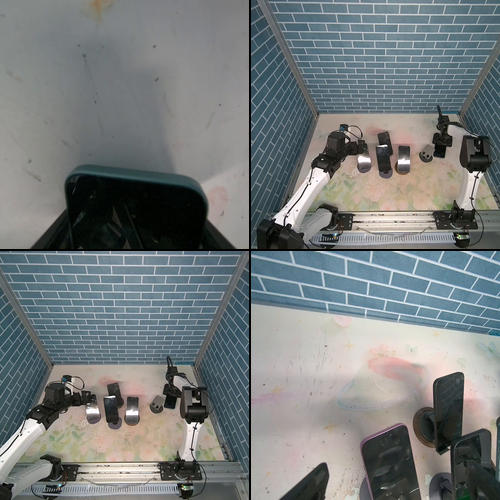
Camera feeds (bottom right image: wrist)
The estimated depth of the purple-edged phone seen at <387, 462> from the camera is 18.1 cm.
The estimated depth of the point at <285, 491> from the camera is 24.5 cm.
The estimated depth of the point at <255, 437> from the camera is 28.4 cm.
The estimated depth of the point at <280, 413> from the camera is 31.1 cm.
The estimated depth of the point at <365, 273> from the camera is 42.9 cm.
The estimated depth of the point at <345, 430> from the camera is 30.5 cm.
